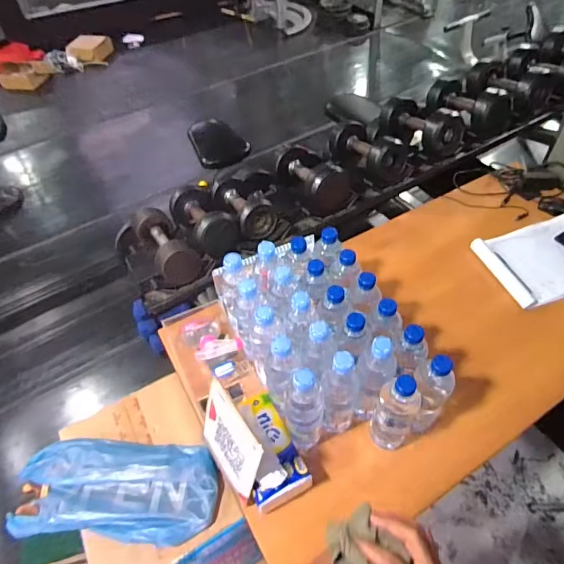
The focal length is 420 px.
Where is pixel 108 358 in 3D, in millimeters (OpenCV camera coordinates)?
(-798, 351, 2017)

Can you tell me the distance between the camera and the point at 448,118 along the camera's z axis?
1255 millimetres

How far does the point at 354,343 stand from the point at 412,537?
0.347 m

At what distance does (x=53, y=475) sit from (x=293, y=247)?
2.104 feet

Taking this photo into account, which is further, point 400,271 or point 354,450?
point 400,271

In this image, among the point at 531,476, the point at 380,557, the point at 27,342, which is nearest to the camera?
the point at 380,557

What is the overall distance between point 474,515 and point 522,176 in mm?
1169

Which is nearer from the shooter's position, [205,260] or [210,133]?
[205,260]

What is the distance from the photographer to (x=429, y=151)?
4.199 feet

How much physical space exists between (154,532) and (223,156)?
2276 mm

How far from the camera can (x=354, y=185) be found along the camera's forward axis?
133.4 centimetres

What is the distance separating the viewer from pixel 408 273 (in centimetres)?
108.2

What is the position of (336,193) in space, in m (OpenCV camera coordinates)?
(0.149, -0.242, 1.147)

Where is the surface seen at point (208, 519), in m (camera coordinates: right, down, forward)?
(-0.134, 0.432, 0.791)

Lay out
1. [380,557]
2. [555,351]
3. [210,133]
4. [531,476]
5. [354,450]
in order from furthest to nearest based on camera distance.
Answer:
[210,133], [531,476], [555,351], [354,450], [380,557]

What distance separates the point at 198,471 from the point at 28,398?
58.42 inches

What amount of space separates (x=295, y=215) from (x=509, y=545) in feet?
4.359

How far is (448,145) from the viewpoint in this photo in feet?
4.213

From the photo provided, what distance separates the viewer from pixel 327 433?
835 mm

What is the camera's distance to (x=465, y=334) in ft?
3.112

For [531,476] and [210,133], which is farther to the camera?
[210,133]

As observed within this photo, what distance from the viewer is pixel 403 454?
0.801 metres

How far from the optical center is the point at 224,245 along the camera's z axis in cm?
104.0
